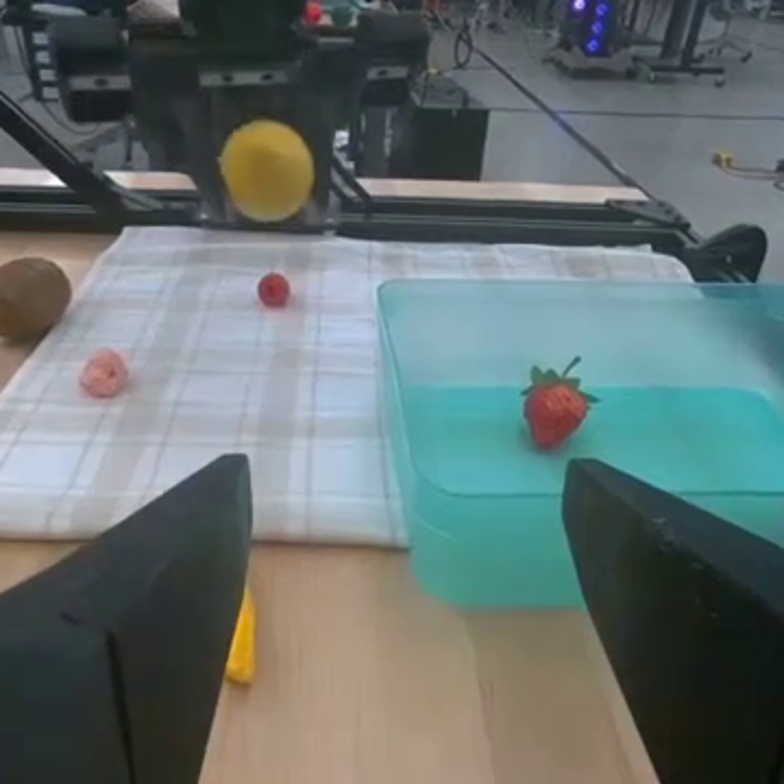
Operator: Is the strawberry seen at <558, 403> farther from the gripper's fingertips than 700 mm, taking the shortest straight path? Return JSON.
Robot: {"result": false}
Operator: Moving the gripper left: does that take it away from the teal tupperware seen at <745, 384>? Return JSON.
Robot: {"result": true}
